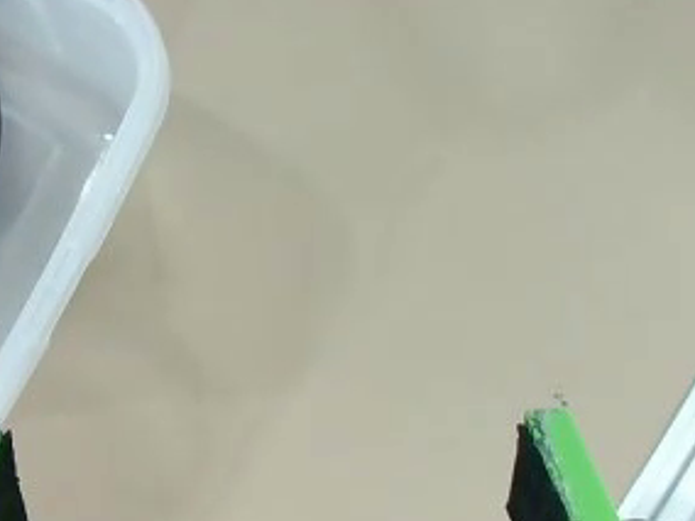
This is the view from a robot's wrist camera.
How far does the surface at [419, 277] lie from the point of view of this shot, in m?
0.408 m

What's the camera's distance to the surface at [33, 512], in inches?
14.8 in

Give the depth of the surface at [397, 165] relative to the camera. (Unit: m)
0.411 m

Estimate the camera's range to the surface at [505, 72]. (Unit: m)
0.422 m

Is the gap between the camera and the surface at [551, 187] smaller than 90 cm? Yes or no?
yes

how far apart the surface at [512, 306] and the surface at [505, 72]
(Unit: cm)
11.3 cm

